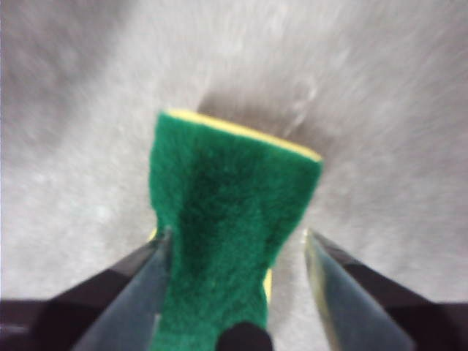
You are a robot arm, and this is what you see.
Compute the up-down displacement of the sponge from the gripper's pointing axis in the tool frame.

Up by 2.1 centimetres

How far ahead of your fingertips is the sponge, counting only the way the gripper faces?

About 0.6 centimetres

Where is the sponge left-right relative to the gripper fingers, and how far?

Left by 0.3 centimetres

